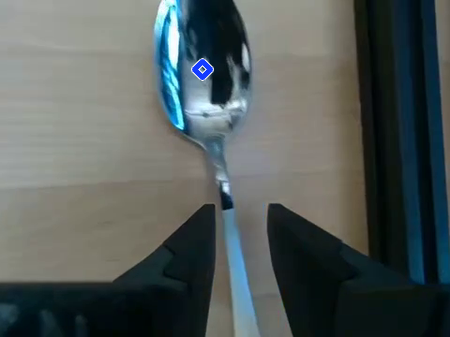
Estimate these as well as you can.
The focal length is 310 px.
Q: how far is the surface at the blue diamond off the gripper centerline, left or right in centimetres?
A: 1.7 cm left
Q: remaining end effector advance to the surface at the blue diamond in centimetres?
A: ~2.4 cm
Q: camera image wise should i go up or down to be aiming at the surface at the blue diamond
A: Up
